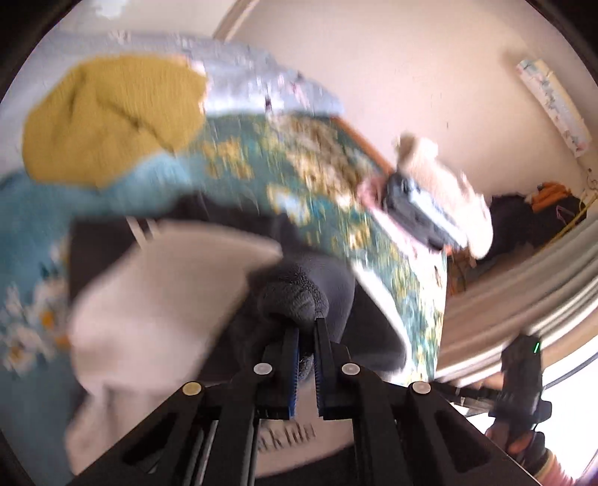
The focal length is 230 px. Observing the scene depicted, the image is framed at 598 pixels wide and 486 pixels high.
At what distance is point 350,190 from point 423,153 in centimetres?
22.0

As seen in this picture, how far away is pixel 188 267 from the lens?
20.8 centimetres

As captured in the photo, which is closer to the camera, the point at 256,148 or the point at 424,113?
the point at 256,148

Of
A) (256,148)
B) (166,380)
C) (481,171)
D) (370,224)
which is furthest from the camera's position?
(481,171)

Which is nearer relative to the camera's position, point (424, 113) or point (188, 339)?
point (188, 339)

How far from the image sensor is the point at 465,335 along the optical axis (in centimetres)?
103.9

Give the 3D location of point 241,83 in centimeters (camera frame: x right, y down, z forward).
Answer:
(-17.0, -50.4, 50.4)

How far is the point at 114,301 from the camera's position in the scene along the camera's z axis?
152 millimetres

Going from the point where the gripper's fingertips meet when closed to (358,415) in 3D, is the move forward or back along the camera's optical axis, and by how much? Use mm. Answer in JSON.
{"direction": "back", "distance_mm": 71}

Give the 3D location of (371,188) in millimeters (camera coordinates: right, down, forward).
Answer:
(178, -175, 541)

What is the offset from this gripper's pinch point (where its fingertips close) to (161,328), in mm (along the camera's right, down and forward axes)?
(-121, 26, 38)

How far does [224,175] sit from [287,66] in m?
2.55

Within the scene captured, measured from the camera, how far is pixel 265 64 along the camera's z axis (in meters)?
0.77

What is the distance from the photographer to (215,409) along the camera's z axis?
65 mm

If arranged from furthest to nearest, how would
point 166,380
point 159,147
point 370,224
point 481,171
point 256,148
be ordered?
point 481,171
point 370,224
point 256,148
point 159,147
point 166,380

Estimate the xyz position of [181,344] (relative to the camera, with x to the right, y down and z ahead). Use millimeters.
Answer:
(-104, 75, 172)

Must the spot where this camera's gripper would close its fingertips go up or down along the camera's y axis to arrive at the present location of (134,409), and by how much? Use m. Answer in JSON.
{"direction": "down", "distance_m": 0.092}

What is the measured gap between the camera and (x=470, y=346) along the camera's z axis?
95.4 cm

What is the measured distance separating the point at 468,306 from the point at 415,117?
63.08 inches

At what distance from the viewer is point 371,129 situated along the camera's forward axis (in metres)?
1.84

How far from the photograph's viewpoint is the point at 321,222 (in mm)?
429

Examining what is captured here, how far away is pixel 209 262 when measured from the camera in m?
0.22

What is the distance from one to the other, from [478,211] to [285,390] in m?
0.61

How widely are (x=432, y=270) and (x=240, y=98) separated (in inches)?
29.40

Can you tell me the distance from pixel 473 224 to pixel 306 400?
1.729 feet

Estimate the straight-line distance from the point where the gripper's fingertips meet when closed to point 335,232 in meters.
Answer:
0.33

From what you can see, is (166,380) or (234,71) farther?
(234,71)
